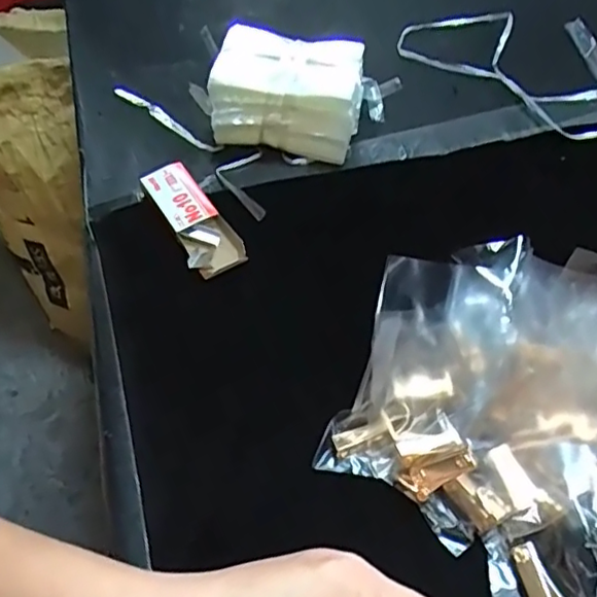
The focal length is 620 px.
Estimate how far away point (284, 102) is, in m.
0.395
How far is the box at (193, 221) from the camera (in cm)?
38.2
